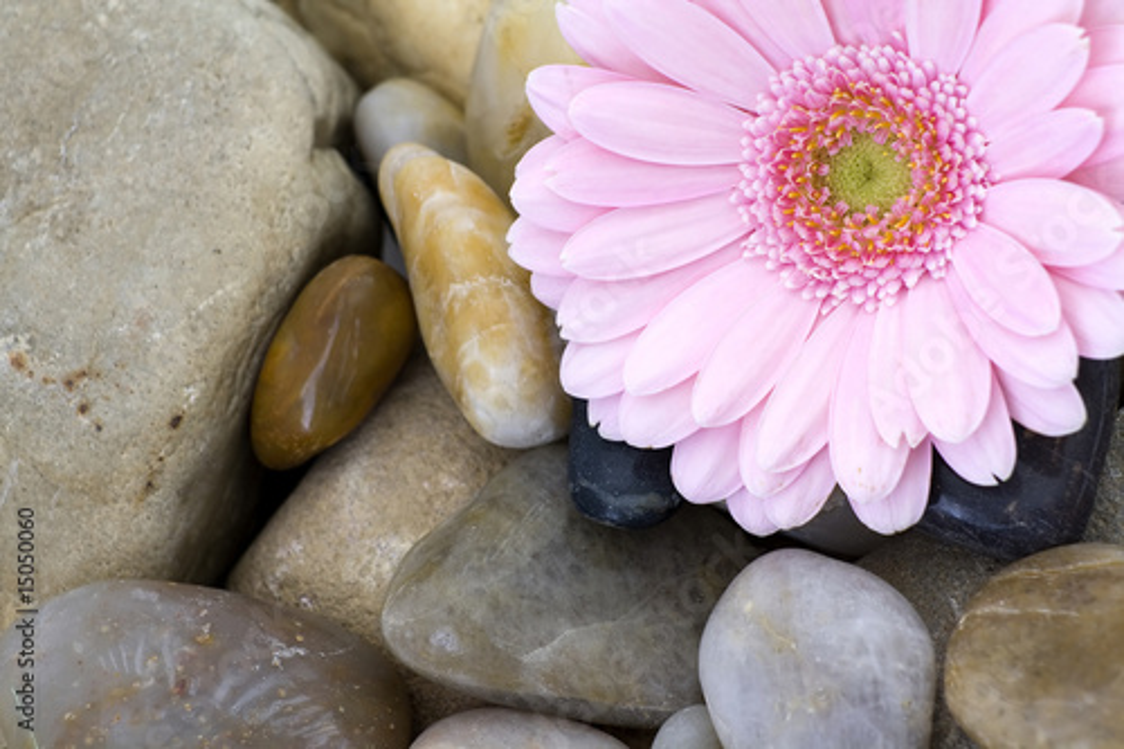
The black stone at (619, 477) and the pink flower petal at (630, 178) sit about 41 mm from each other.
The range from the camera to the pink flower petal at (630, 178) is 251 mm.
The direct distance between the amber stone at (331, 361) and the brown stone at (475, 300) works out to 24 mm.
